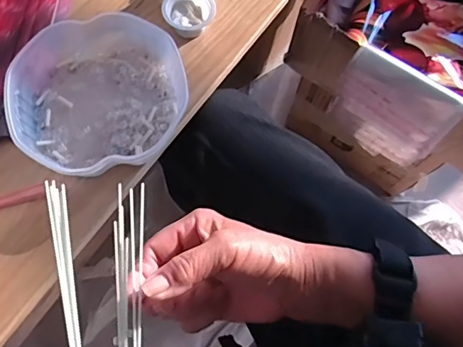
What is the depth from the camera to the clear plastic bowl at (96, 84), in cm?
42.6
